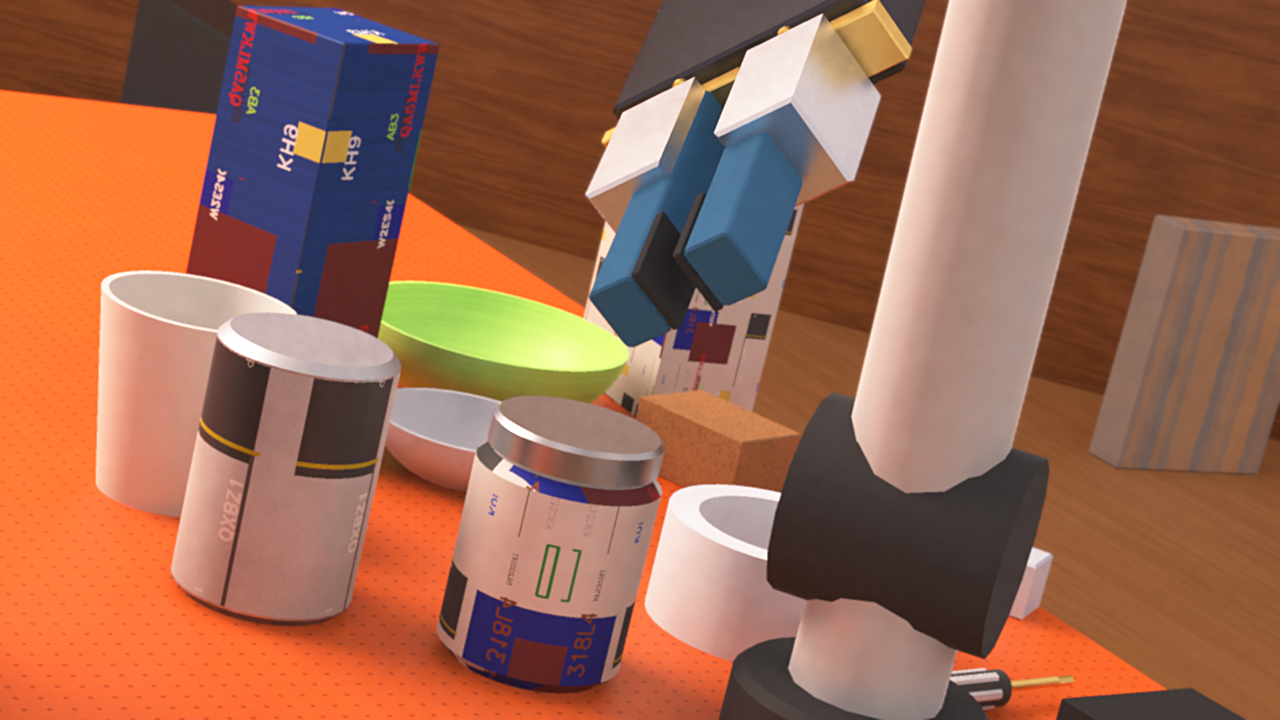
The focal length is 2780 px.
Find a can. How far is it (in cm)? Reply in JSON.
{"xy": [284, 468], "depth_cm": 108.2}
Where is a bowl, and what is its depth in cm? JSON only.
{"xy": [497, 339], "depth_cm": 152.4}
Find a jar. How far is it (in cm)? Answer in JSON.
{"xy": [552, 544], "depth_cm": 107.8}
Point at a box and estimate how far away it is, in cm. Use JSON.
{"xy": [717, 442], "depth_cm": 139.2}
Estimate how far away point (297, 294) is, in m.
1.29
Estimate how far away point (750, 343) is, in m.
1.52
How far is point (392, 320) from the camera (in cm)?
149.4
